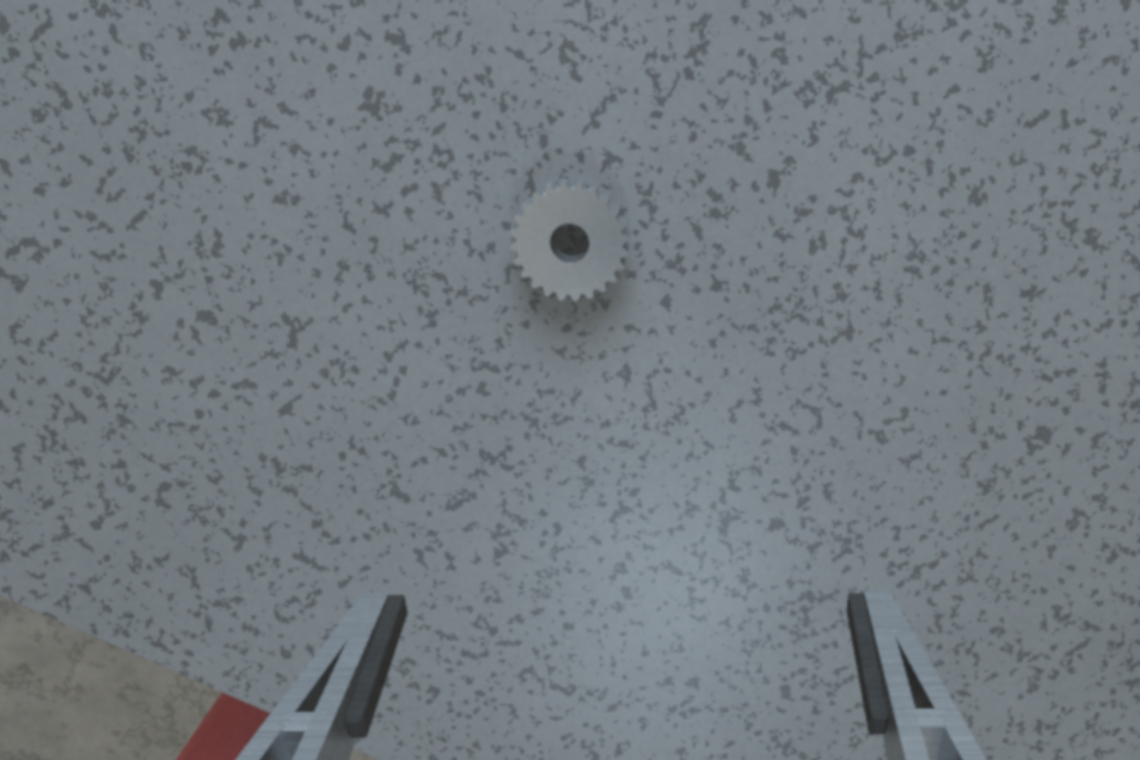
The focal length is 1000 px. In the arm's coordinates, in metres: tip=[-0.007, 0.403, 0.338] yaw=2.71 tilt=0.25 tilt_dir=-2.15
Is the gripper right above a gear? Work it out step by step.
Gear: at (558, 263)
Where the gripper would land: (642, 278)
Offset right in the image ≈ -0.031 m
Offset up in the image ≈ 0.009 m
Image right, in the arm's axes = (cos(yaw), sin(yaw)) = (cos(2.71), sin(2.71)) = (-0.908, 0.418)
Image up, in the arm's axes = (-sin(yaw), cos(yaw)) = (-0.418, -0.908)
Move = offset right × image right + offset up × image up = -0.031 × (-0.908, 0.418) + 0.009 × (-0.418, -0.908) = (0.024, -0.021) m
New position = tip + move = (-0.007, 0.403) + (0.024, -0.021) = (0.017, 0.382) m
Distance to move = √(0.024² + (-0.021)²) = 0.032 m
Lined up (within 0.02 m)? 0.032 ≥ 0.02, so no
